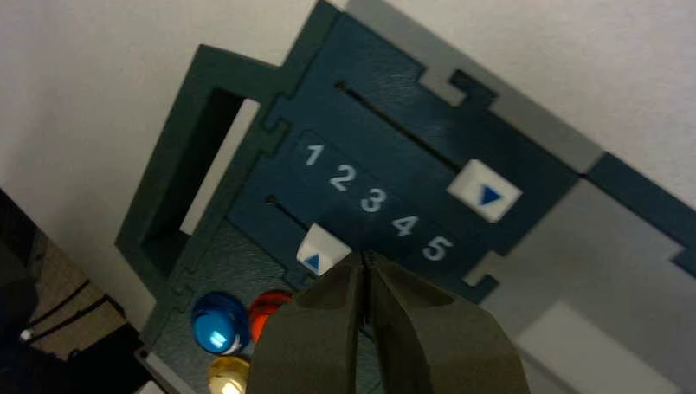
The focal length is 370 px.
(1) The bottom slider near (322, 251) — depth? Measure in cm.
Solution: 14.7 centimeters.
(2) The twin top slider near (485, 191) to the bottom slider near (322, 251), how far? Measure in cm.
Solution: 6.6 centimeters.
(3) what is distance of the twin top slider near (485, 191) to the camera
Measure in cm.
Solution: 11.6 centimeters.
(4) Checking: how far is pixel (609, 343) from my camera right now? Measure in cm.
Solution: 13.0 centimeters.
